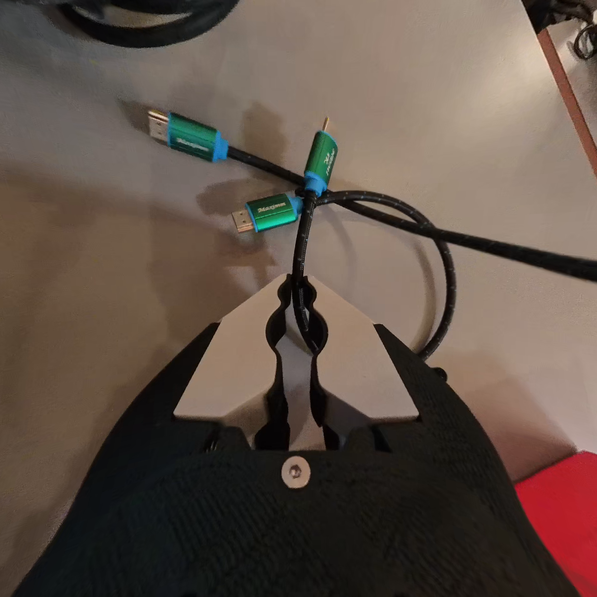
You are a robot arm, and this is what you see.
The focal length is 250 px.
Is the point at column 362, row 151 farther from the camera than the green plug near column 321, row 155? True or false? True
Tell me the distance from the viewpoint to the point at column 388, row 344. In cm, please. 8.6
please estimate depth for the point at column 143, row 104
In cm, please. 15.3
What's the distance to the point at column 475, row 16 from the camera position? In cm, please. 23.2
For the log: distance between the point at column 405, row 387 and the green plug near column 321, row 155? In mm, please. 132
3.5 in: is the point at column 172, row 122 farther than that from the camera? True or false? True
